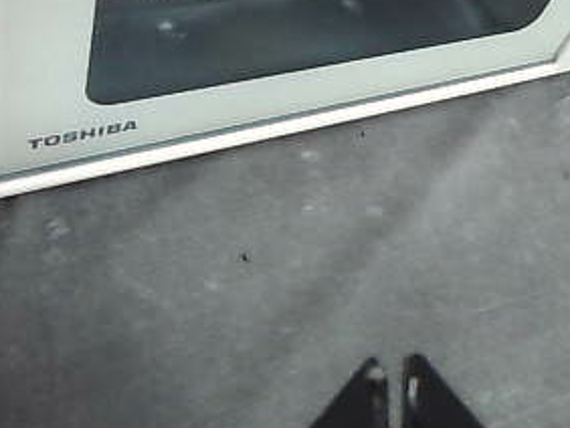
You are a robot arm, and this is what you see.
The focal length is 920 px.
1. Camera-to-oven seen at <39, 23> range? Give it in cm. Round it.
30 cm or so.
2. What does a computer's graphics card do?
It produces the images that are shown on the screen.
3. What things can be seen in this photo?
A white appliance, a grey surface and gripper tips
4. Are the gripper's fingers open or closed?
The gripper looks nearly closed, with only a narrow gap between its fingertips.
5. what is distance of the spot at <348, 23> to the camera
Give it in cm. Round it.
Roughly 48 cm.
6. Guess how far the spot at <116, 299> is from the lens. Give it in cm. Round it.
It's about 39 cm away.
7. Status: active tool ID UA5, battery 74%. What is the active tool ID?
The active tool ID is UA5.
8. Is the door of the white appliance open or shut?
The door looks shut.
